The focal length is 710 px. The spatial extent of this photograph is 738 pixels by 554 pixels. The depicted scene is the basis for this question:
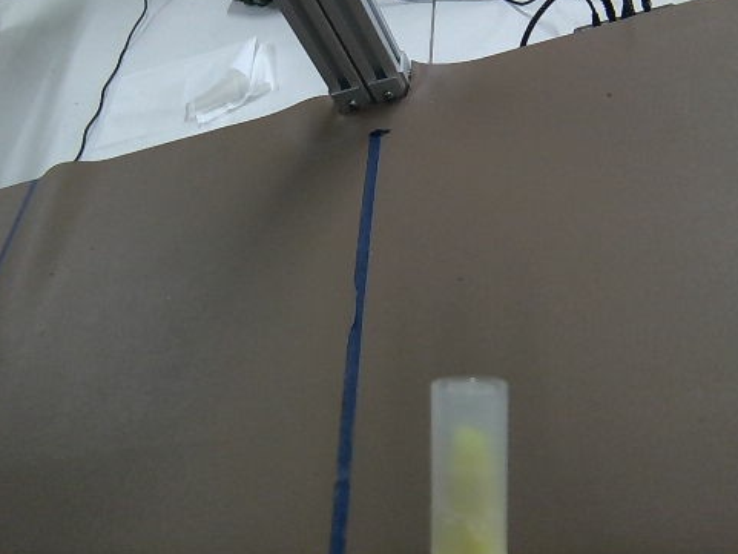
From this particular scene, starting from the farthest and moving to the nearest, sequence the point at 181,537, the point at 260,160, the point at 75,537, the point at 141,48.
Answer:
the point at 141,48 → the point at 260,160 → the point at 75,537 → the point at 181,537

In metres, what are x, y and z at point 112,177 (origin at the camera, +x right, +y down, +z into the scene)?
(-0.250, -0.098, 0.704)

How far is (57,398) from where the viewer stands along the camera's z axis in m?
0.568

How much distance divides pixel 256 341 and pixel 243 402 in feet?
0.152

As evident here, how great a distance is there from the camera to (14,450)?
555 millimetres

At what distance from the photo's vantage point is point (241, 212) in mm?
595

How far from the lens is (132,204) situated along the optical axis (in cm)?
66.6

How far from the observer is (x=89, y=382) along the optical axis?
56.2 cm

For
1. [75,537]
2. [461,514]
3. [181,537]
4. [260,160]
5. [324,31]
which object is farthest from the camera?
[260,160]

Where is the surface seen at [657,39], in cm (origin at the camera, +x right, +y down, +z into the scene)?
(21.2, -17.5, 50.5)

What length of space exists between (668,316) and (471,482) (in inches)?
11.67

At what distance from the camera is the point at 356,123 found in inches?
23.39

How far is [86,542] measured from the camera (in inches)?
18.92

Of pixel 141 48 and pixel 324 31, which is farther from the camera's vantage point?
pixel 141 48

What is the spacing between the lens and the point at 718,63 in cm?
47.1

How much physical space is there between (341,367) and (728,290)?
0.239 metres

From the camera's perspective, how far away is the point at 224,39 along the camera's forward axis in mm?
971

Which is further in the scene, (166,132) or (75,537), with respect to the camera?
(166,132)

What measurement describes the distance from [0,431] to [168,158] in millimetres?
274

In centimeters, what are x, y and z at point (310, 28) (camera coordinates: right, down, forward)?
(-4.4, -18.8, 53.3)

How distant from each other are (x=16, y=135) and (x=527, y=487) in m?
0.970

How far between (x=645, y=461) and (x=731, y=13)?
334 millimetres

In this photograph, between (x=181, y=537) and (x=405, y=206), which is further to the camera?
(x=405, y=206)
